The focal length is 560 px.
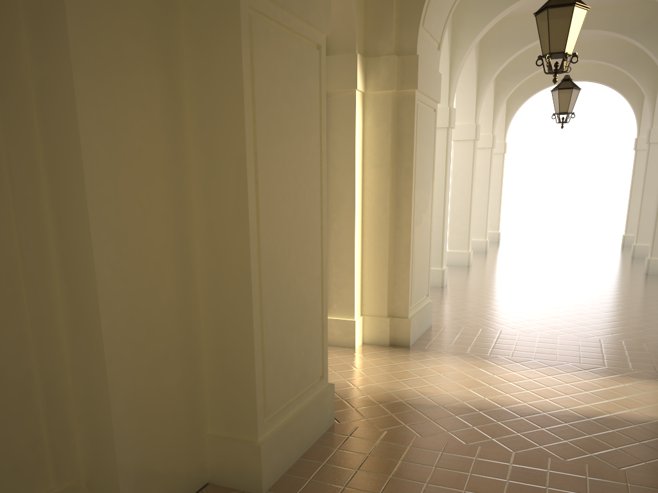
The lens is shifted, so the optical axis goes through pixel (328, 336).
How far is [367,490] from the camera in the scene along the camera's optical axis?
4446 mm

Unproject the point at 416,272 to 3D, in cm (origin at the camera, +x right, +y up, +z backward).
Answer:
(134, 97, -857)

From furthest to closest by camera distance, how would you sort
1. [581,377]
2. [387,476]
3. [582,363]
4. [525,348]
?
[525,348] > [582,363] > [581,377] > [387,476]

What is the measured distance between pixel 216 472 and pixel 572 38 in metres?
5.14

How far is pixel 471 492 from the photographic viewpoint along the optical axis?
4.42 metres

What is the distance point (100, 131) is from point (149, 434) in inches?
76.6

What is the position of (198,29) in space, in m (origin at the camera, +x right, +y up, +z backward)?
(-0.86, 2.02, -3.71)

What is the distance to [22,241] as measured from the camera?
10.3ft

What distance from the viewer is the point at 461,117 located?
15.8m

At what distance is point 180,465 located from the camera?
4204mm

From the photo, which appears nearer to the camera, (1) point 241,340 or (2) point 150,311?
(2) point 150,311

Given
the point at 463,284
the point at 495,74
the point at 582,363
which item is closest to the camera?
the point at 582,363

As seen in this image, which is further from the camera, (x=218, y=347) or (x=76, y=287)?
(x=218, y=347)

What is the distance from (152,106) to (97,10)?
59cm

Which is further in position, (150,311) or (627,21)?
(627,21)

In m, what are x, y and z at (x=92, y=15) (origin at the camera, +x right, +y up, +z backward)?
(-1.29, 1.75, -3.07)

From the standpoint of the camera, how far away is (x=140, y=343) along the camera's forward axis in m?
3.67

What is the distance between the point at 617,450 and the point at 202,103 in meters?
4.52

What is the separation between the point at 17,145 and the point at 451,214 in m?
14.7

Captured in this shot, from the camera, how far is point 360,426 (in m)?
5.63

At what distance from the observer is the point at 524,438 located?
17.6 ft

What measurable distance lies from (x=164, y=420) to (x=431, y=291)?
9.58 meters

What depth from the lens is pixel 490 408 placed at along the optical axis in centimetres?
607
